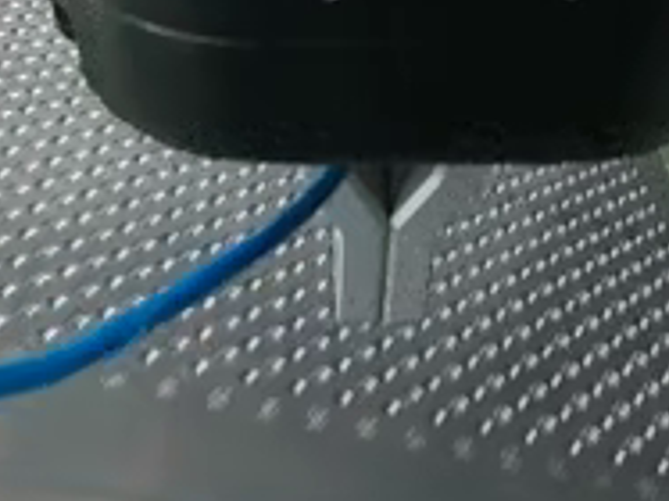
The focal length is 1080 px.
The spot at [205, 470] is at a depth of 15.0in.
The distance from the camera to the spot at [259, 173] comes out to 21.8in.
Along the camera's viewing axis, the spot at [327, 399] is 17.0in out.
Taking depth into account, the spot at [327, 399] and the spot at [16, 87] are 9.6in apart.
Measured from the camera, the spot at [287, 363] is 17.4in away.
A straight line from the spot at [98, 288] to the spot at [259, 173] would be 5.3in long.
